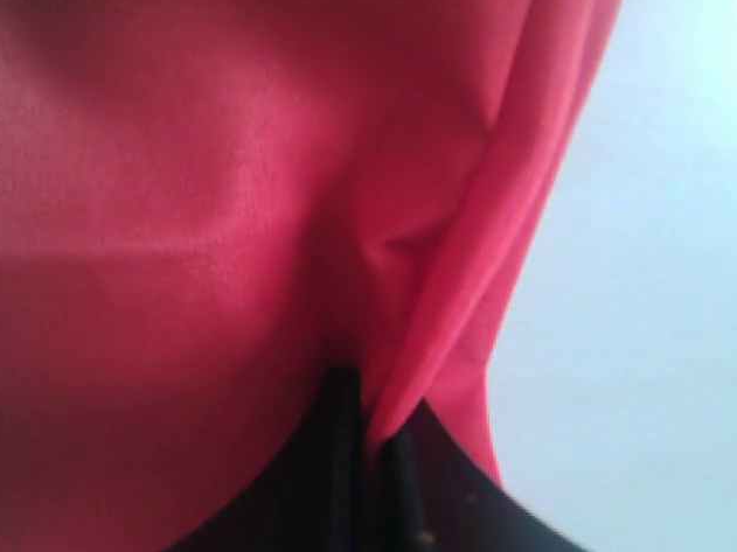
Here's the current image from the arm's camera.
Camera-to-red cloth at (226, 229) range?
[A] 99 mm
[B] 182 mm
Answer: A
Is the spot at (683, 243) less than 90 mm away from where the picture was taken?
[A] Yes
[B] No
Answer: B
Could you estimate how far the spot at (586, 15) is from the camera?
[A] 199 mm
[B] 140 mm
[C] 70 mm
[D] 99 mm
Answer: D
